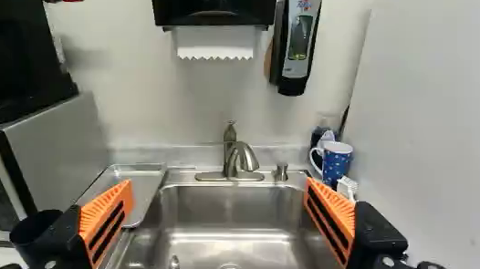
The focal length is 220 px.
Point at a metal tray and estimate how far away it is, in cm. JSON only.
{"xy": [147, 176], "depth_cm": 84.1}
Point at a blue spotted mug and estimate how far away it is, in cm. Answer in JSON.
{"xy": [338, 157], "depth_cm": 71.9}
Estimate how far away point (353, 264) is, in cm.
11.7
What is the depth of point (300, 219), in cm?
76.4
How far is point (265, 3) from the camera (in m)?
0.506
